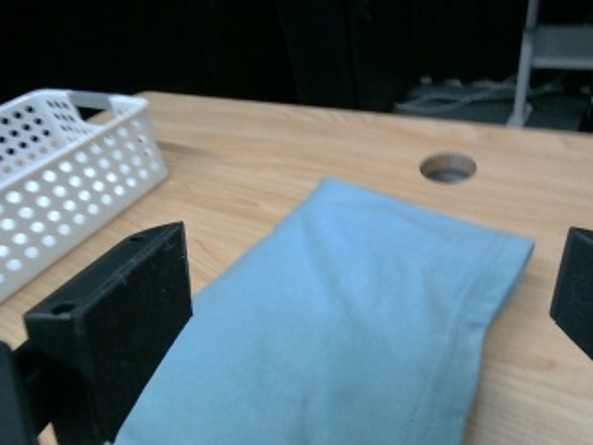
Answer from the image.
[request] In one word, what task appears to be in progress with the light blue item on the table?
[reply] Folding
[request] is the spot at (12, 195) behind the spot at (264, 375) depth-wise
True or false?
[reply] True.
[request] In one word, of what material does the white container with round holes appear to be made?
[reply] Plastic
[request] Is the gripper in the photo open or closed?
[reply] It is open
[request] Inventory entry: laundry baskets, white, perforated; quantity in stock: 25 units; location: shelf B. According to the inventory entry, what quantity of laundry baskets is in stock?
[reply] 25 units
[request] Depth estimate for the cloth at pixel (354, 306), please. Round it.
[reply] 21 centimeters.
